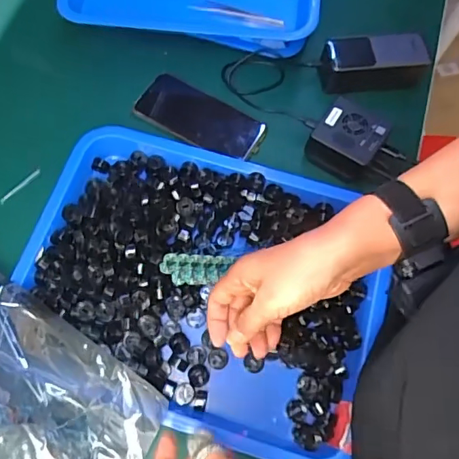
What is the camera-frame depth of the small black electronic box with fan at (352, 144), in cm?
59.3
